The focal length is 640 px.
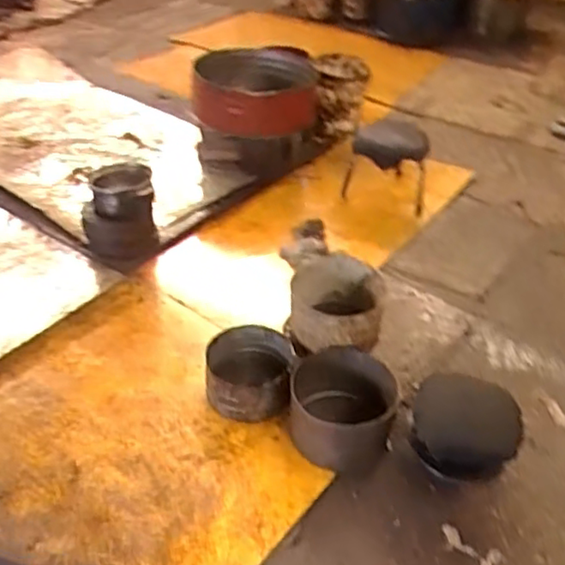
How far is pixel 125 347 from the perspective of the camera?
6.483ft

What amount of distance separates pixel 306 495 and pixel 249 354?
431 mm

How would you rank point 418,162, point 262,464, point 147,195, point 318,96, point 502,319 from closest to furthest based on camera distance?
point 262,464
point 502,319
point 147,195
point 418,162
point 318,96

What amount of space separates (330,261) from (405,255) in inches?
18.61

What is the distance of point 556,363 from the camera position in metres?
1.884

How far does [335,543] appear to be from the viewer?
4.833 ft

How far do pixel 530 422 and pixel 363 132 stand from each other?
132.1cm

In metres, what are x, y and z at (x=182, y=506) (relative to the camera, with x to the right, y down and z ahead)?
(-0.242, 0.540, 1.547)

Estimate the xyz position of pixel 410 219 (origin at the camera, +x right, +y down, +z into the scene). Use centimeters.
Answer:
(49.7, -24.7, 249.8)

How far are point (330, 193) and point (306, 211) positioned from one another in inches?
4.66

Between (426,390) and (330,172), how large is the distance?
1.378m

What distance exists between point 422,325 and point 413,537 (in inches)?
28.06

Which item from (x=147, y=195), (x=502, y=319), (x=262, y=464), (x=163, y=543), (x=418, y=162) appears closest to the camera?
(x=163, y=543)

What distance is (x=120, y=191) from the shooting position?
2.310m

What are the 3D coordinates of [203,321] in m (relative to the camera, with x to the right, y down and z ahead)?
(-0.264, 0.129, 2.139)

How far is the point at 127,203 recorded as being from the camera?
2.304 m

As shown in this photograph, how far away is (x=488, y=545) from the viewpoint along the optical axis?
4.869 feet

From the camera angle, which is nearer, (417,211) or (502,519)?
(502,519)

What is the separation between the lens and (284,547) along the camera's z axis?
58.02 inches

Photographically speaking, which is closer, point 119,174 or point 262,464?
point 262,464

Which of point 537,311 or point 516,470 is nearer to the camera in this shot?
point 516,470

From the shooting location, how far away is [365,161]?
2556 millimetres

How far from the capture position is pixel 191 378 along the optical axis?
1.890 metres
